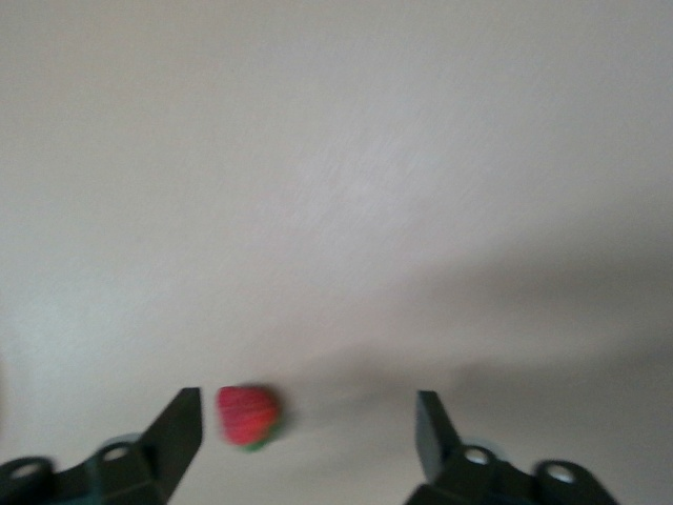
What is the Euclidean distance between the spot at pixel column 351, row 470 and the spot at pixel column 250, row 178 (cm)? 17.3 cm.
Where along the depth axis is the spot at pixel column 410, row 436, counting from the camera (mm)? 211 mm.
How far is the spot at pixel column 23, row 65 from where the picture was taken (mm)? 280 mm.
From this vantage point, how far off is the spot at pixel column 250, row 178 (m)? 0.230 m.
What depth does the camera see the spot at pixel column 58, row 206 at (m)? 0.281 m.
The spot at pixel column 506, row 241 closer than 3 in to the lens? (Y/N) N.
